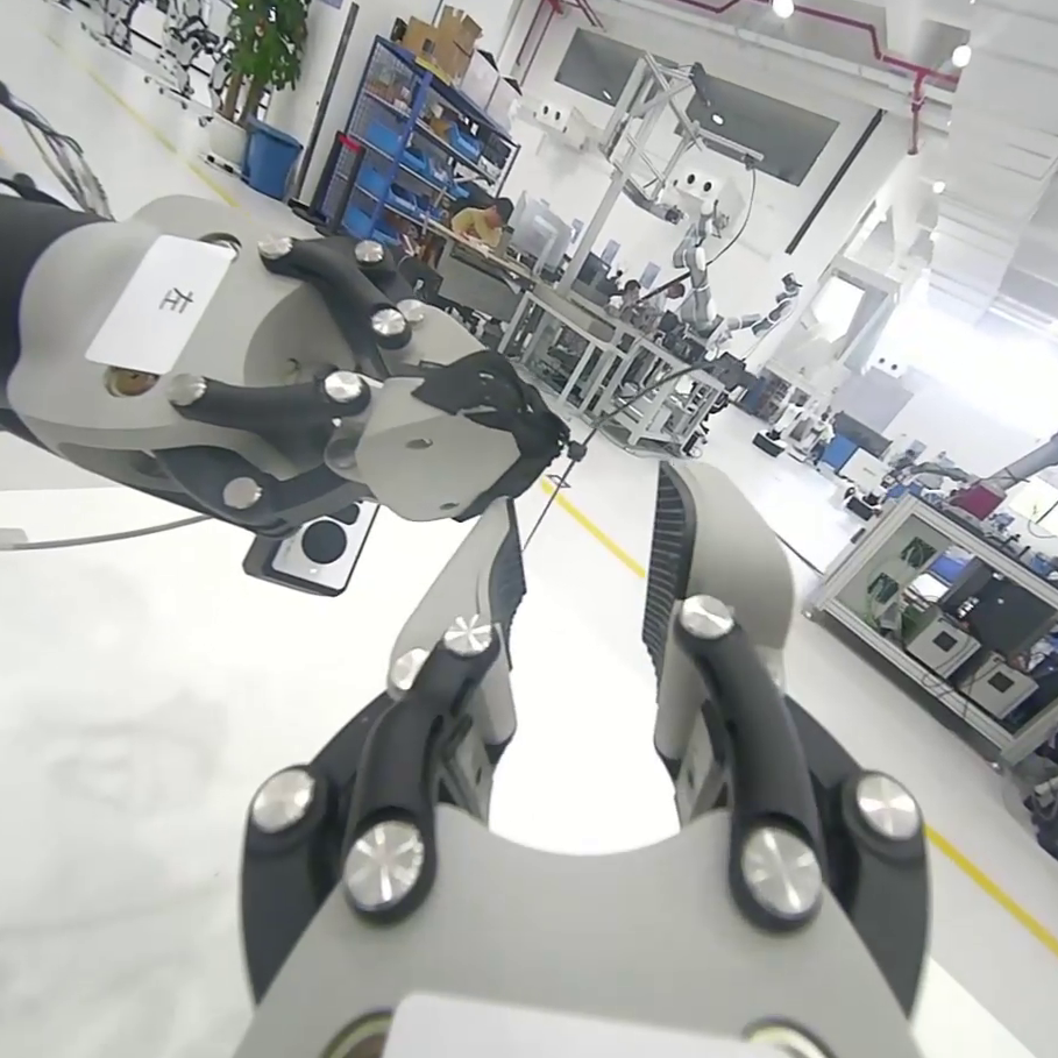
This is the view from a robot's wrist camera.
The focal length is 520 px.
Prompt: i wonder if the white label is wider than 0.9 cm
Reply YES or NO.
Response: YES

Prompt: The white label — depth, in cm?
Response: 12.5 cm

